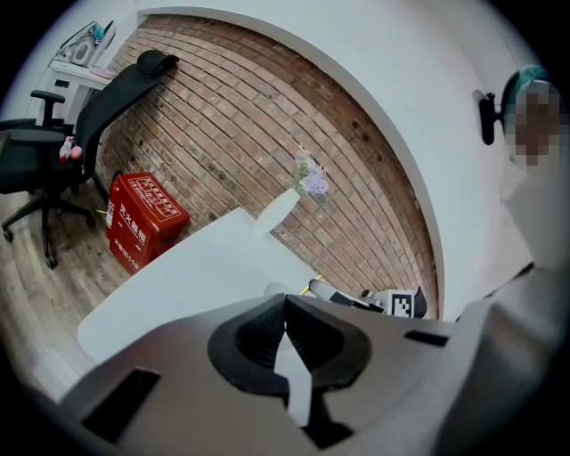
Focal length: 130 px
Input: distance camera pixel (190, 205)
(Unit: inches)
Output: Somewhere near 23.1 in.
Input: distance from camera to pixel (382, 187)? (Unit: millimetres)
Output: Maybe 574 mm.
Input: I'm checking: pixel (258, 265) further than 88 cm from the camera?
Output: Nope.
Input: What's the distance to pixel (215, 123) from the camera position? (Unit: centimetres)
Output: Approximately 46.9 cm.
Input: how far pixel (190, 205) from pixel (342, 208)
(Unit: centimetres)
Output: I'd say 74.8 cm.
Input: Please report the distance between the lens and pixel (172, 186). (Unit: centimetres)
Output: That's 55.3 cm.
